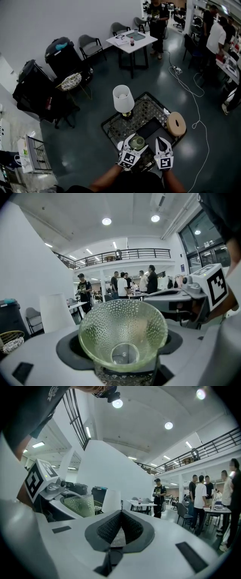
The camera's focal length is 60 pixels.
How far does the camera sit from the point at (x=137, y=254)? -> Around 4.14 m.
Please tell me the depth of the point at (x=115, y=279) as seen from the camera. -> About 2.71 m from the camera.
Identify the one closer to the camera: the point at (x=160, y=262) or the point at (x=125, y=258). -> The point at (x=160, y=262) is closer.
Measure the point at (x=137, y=251) to the point at (x=137, y=254), straight line. -> I'd say 0.22 m.
how far is the point at (x=133, y=262) from the point at (x=98, y=238) in real life -> Looks like 3.46 m.
Let me know whether the point at (x=98, y=238) is farther from the camera than 1.8 m. Reply YES or NO. -> YES.
